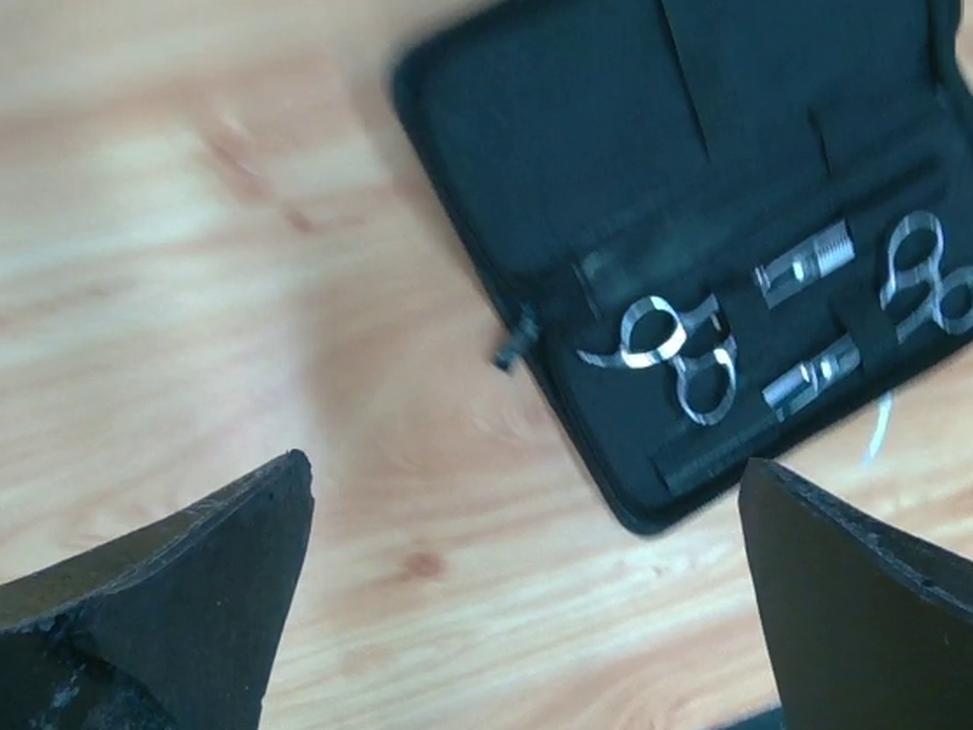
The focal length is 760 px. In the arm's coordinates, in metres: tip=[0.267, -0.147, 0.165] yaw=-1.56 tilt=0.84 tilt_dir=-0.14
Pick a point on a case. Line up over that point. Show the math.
Case: at (687, 117)
Spot straight below the gripper: (461, 406)
Error right in the picture ≈ 0.083 m
Error up in the picture ≈ 0.112 m
Picture right, in the arm's axes = (cos(yaw), sin(yaw)) = (cos(-1.56), sin(-1.56)) = (0.011, -1.000)
Picture up, in the arm's axes = (-sin(yaw), cos(yaw)) = (1.000, 0.011)
Move = error right × picture right + error up × picture up = 0.083 × (0.011, -1.000) + 0.112 × (1.000, 0.011) = (0.113, -0.082) m
Goal = tip + move = (0.267, -0.147) + (0.113, -0.082) = (0.380, -0.229) m
Length of the move = √(0.113² + (-0.082)²) = 0.140 m
Lined up to begin with (within 0.02 m)? 0.140 ≥ 0.02, so no
